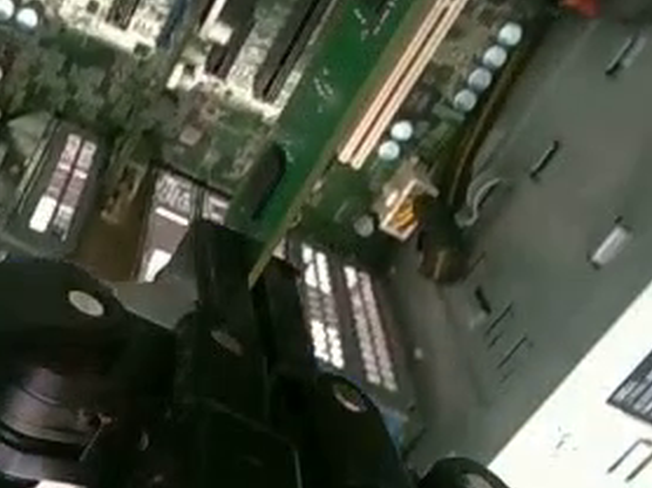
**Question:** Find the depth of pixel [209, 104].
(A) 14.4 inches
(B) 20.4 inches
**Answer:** A

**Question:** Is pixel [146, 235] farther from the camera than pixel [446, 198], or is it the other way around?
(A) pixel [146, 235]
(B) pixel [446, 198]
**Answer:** B

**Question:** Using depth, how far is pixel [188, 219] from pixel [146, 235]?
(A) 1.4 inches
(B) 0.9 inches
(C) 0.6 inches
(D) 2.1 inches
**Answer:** A

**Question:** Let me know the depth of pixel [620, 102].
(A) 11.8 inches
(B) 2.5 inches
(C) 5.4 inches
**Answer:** A

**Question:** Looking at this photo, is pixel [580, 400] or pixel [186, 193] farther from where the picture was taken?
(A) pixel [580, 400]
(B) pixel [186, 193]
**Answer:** B

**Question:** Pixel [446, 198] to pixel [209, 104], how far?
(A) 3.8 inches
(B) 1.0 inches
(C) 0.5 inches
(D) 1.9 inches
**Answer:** A

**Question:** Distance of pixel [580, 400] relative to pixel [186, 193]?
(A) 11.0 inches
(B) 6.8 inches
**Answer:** B

